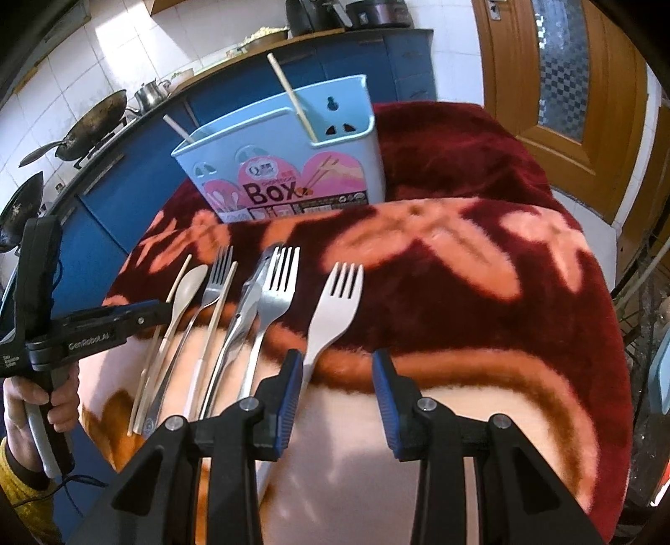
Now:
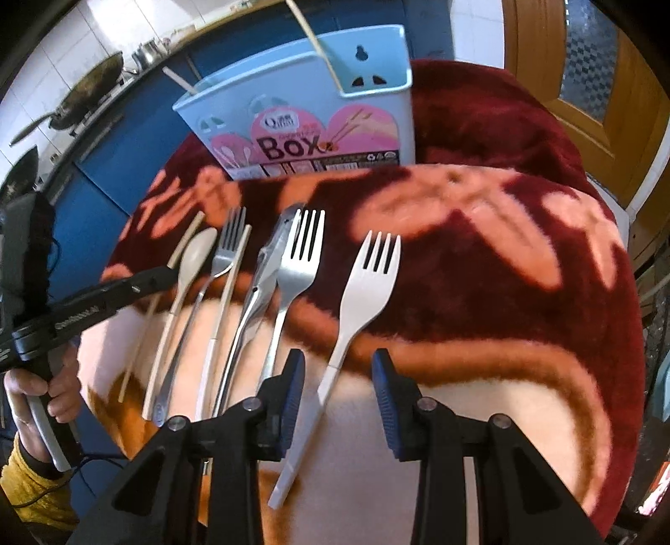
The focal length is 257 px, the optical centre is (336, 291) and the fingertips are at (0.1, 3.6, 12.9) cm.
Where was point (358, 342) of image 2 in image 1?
[324, 357]
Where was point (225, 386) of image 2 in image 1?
[208, 401]
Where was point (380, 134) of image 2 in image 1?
[348, 177]
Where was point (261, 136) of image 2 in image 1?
[246, 182]
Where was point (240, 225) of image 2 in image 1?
[227, 262]
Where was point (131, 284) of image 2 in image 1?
[137, 315]
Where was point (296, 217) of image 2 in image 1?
[274, 254]
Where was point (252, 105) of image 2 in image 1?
[238, 154]
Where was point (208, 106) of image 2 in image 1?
[202, 154]
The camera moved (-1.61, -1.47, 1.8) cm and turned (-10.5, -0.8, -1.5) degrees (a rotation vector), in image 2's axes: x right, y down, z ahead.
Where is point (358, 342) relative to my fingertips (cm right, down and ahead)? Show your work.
Same point in image 1: (324, 357)
Lens distortion: small
Without the rotation = (324, 357) rotated by (10.5, 0.8, 1.5) degrees = (327, 308)
Parallax in y = 308 - 342 = -34 px
Pixels from centre = 308 - 291 = 17 px
Depth = (focal length * move down - pixels from centre * move ahead) / parallax = (257 * (-1.47) - 17 * 1.8) / (-34) = (-377.79 - 30.6) / (-34) = -408.39 / (-34) = 12.0 cm
Right of the camera = (x - centre x) * depth / focal length = (358 - 336) * 12.0 / 257 = 1.0 cm
Down from the camera = (y - centre y) * depth / focal length = (342 - 291) * 12.0 / 257 = 2.4 cm
From the fingertips = (right, down, depth) - fingertips = (1.0, 2.4, 12.0) - (0.1, 3.6, 12.9) = (0.9, -1.2, -0.9) cm
Between the fingers? maybe
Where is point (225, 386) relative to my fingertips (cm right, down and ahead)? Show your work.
Same point in image 1: (208, 401)
Lens distortion: too large to triangulate
Depth ≈ 13.3 cm
Right of the camera ≈ -6.5 cm
Down from the camera ≈ 5.6 cm
From the fingertips = (right, down, depth) - fingertips = (-6.5, 5.6, 13.3) - (0.1, 3.6, 12.9) = (-6.6, 2.0, 0.4) cm
Between the fingers? no
